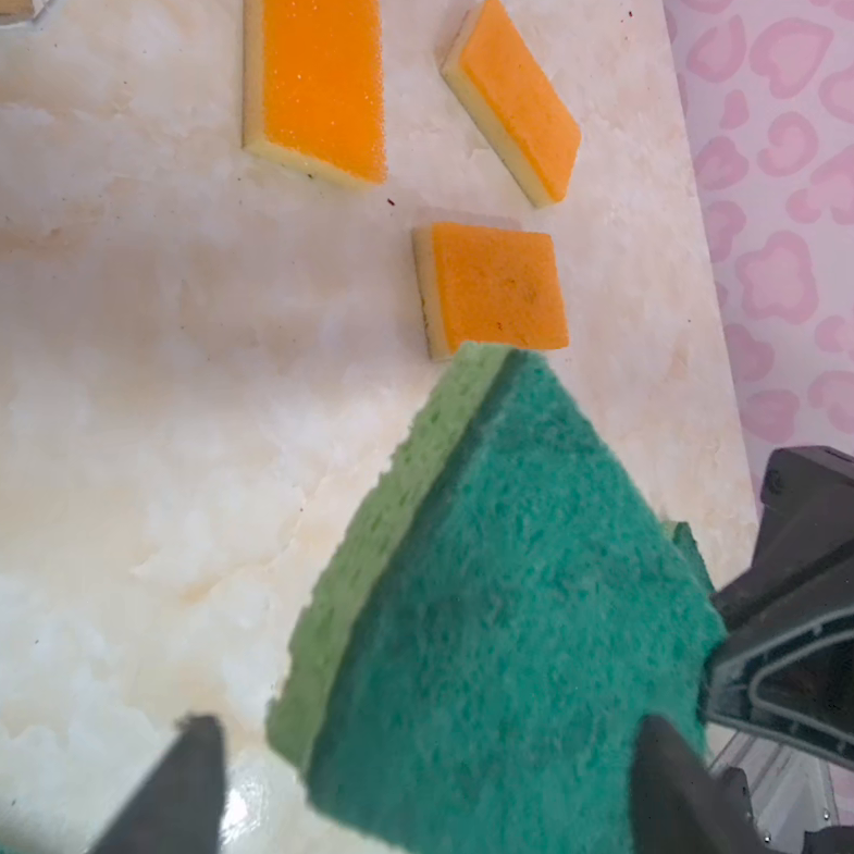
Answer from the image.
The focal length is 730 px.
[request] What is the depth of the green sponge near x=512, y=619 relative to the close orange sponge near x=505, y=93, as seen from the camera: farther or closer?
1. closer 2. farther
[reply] 1
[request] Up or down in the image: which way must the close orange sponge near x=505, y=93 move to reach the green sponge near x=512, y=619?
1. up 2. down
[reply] 2
